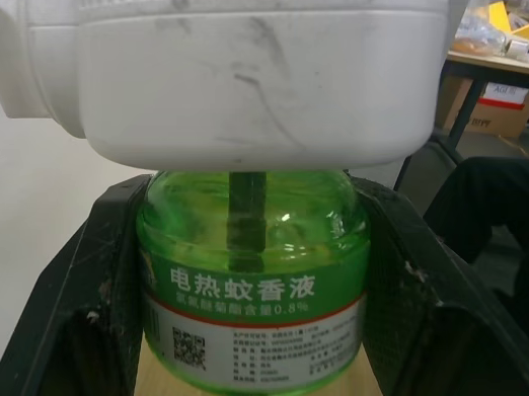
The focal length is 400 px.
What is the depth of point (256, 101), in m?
0.05
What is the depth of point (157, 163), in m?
0.06
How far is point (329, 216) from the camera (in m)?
0.06
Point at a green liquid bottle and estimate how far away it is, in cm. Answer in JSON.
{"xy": [219, 285], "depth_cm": 5.9}
